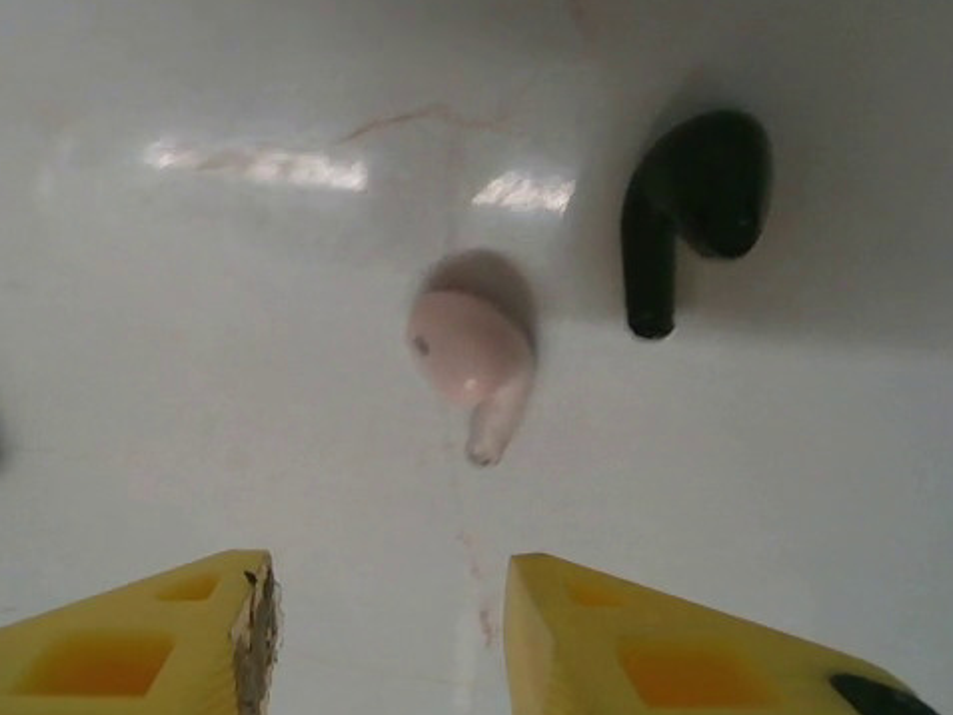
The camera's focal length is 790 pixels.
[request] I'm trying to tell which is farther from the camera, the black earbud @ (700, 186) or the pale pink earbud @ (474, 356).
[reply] pale pink earbud
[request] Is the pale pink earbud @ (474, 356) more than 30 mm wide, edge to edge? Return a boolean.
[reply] False
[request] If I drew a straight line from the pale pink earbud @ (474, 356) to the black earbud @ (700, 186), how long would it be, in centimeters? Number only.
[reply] 3.9
